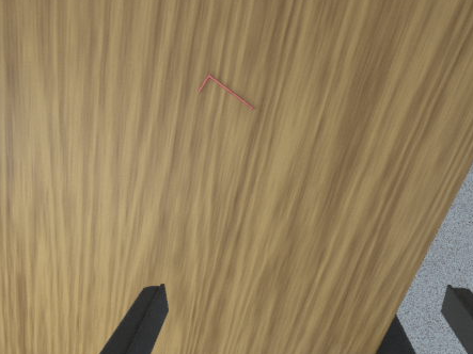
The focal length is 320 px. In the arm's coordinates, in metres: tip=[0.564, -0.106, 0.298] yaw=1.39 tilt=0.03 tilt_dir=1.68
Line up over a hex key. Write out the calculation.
Hex key: pixel (224, 87)
Going straight down, the gripper lands at: (276, 124)
Error right in the image ≈ -0.053 m
Error up in the image ≈ 0.037 m
Image right, in the arm's axes = (cos(yaw), sin(yaw)) = (cos(1.39), sin(1.39)) = (0.180, 0.984)
Image up, in the arm's axes = (-sin(yaw), cos(yaw)) = (-0.984, 0.180)
Move = error right * image right + error up * image up = -0.053 * (0.180, 0.984) + 0.037 * (-0.984, 0.180) = (-0.046, -0.045) m
Target = tip + move = (0.564, -0.106) + (-0.046, -0.045) = (0.518, -0.151) m
Length of the move = sqrt((-0.046)^2 + (-0.045)^2) = 0.064 m
Lined up already (within 0.02 m)? 0.064 >= 0.02, so no
